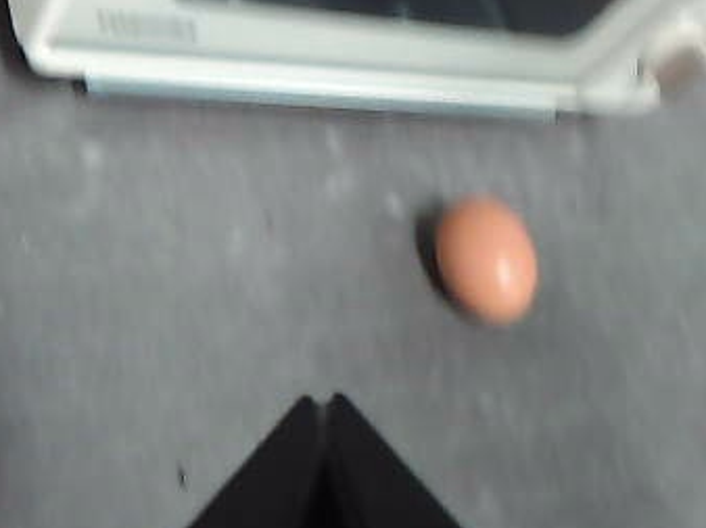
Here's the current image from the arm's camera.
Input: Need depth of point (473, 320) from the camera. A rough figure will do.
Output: 44 cm
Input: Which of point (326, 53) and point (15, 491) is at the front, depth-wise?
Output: Point (15, 491)
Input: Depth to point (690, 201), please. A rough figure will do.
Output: 59 cm
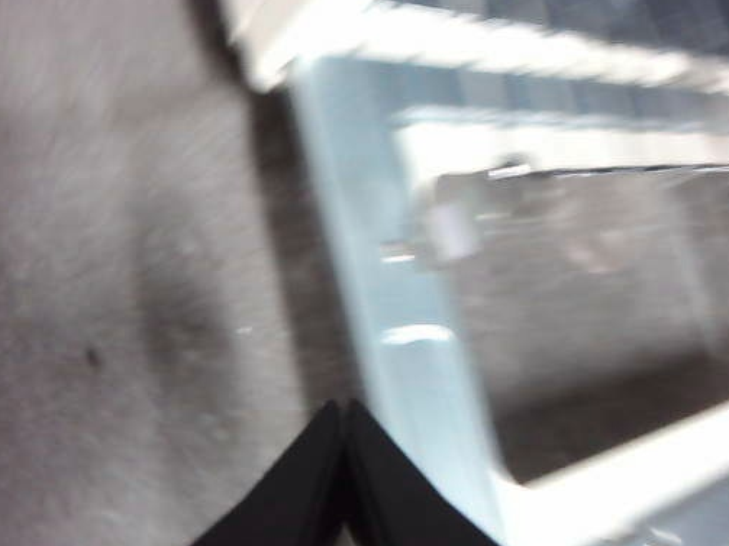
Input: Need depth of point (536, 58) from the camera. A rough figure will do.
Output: 22 cm
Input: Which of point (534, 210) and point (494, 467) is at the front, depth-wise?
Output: Point (494, 467)
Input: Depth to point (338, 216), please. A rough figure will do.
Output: 16 cm
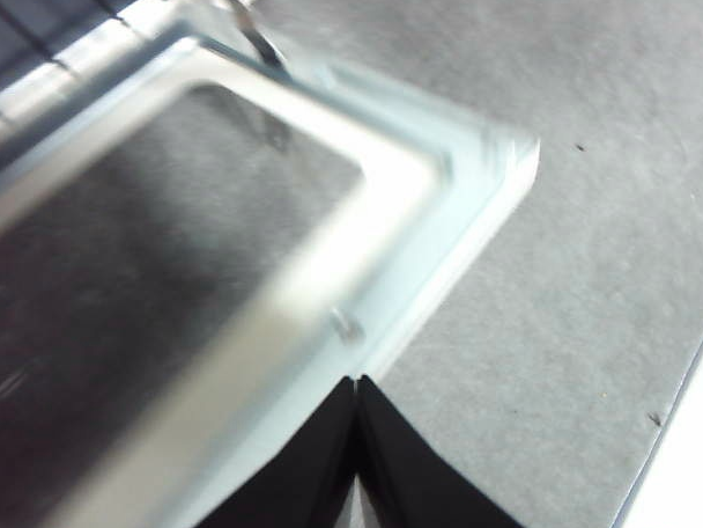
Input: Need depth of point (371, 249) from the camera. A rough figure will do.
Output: 27 cm
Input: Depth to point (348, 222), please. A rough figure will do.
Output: 27 cm
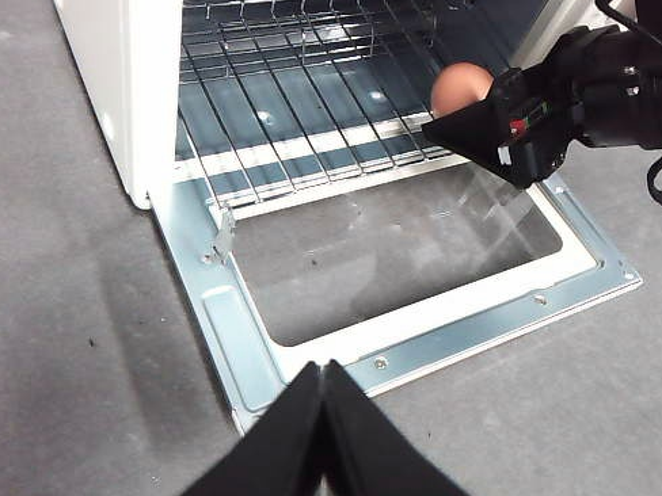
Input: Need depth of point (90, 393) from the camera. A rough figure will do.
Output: 34 cm
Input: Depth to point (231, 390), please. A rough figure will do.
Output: 32 cm
